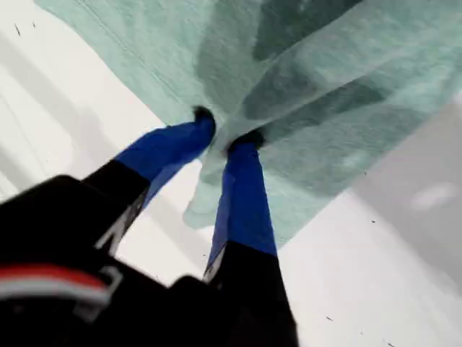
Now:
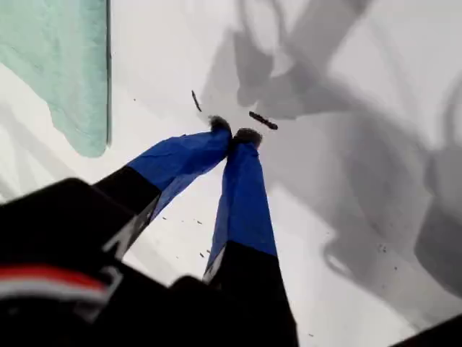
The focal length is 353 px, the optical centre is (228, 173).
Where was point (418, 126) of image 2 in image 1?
out of view
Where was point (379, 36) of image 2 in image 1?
out of view
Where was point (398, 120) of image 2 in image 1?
out of view
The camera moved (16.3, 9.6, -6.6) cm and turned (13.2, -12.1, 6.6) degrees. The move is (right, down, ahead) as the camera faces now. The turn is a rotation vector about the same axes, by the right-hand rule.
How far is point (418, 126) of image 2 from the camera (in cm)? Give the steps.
In image 1: out of view, so can't triangulate
Estimated depth ≈ 12.8 cm
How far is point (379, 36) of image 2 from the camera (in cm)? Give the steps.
In image 1: out of view, so can't triangulate
Estimated depth ≈ 12.3 cm
